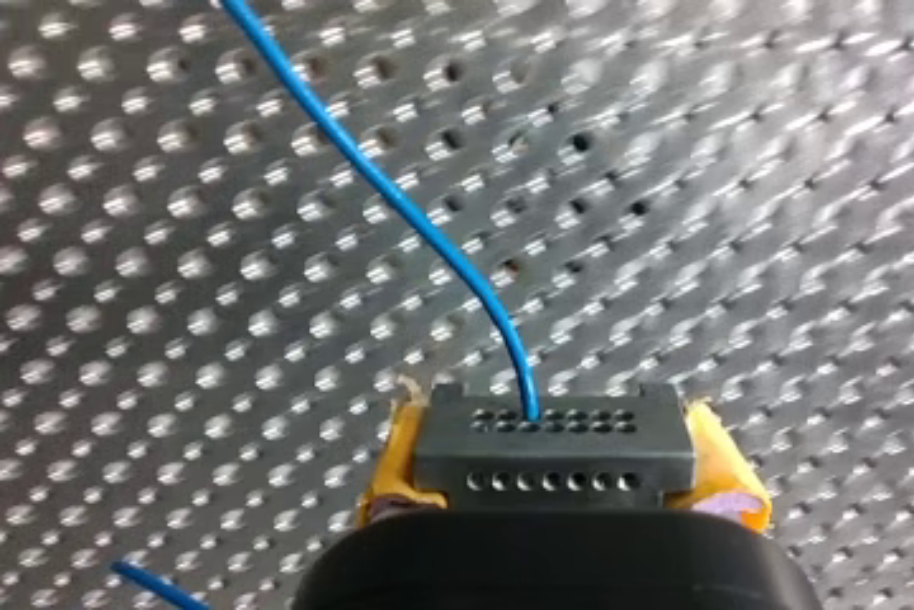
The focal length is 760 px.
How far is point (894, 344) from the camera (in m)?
0.258
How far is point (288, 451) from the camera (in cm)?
27.7
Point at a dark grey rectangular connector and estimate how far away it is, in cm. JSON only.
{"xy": [559, 440], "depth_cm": 11.5}
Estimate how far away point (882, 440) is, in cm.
27.4
